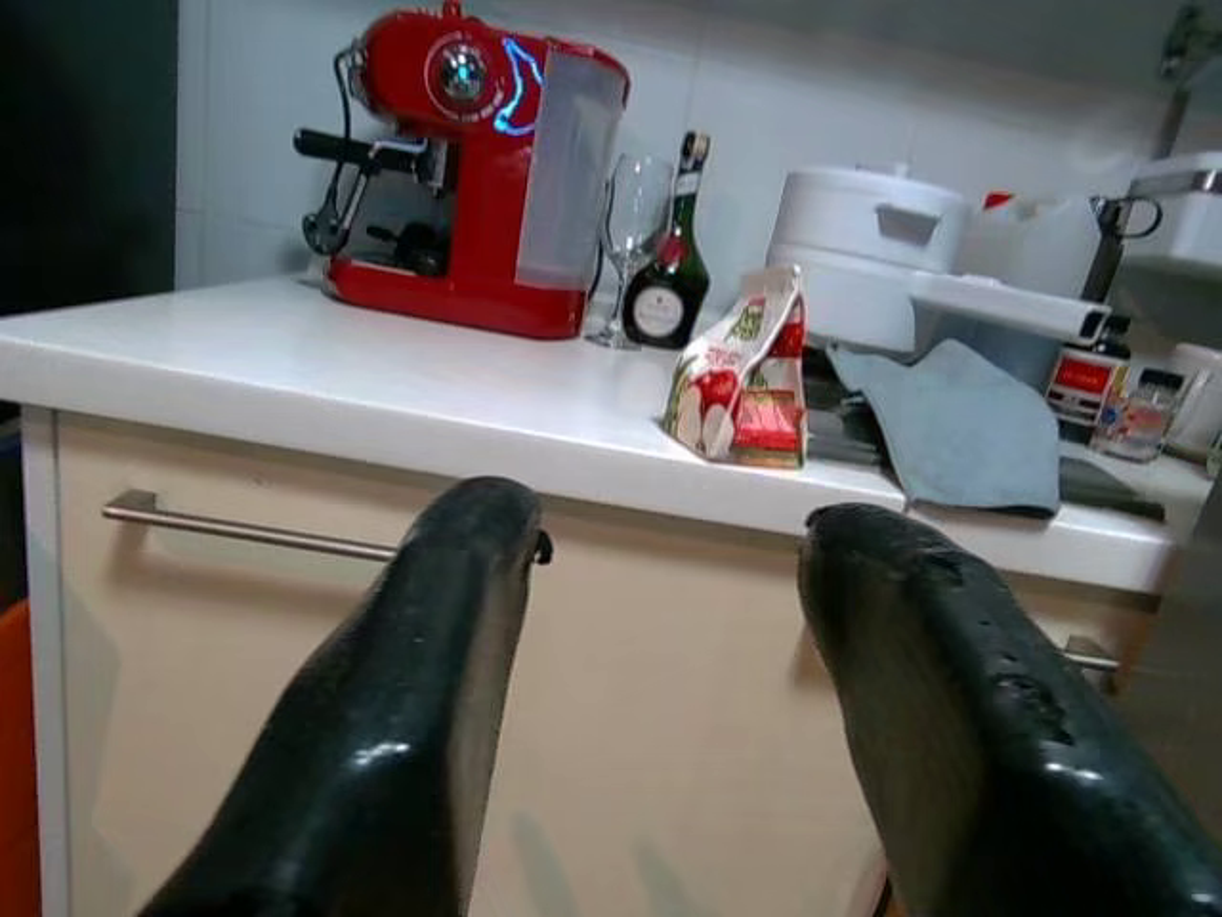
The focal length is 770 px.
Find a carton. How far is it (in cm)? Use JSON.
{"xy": [741, 373], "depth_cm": 44.1}
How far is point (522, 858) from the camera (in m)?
0.55
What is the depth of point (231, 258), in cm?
94.6
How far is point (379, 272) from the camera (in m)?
0.75
